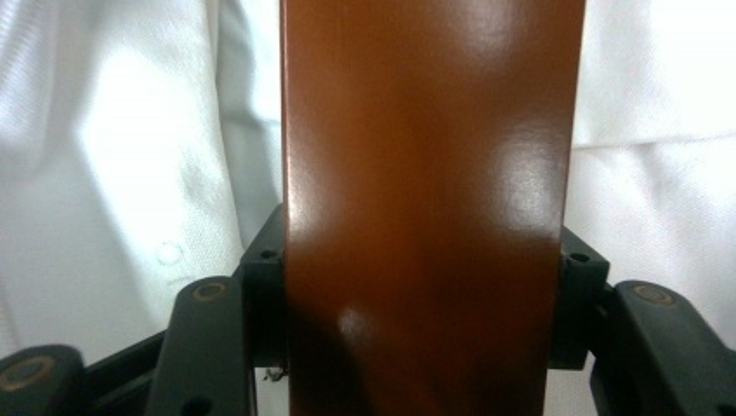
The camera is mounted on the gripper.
Which is the more distant of point (644, 172) and point (521, 382)?

point (644, 172)

Need depth of point (707, 106) from the camera. (in cm) Digits only.

12.4

Can you measure point (707, 106) to point (521, 382) (cm)? Digits only.

11.8

As seen in the photo, which lies farther from the camera: point (502, 33) or point (674, 219)?

point (674, 219)

what's the real distance point (440, 250) to point (644, 172)
(in cm) Digits only.

12.4

what is distance of point (490, 375) to the camera
(in cm) Digits only.

7.4

Where along the depth axis is point (440, 250), counting from the camera (cm)? Digits only.

7.1

Find the real distance, not the image one, between point (674, 219) and point (502, 33). (in cm) Digits only.

12.6

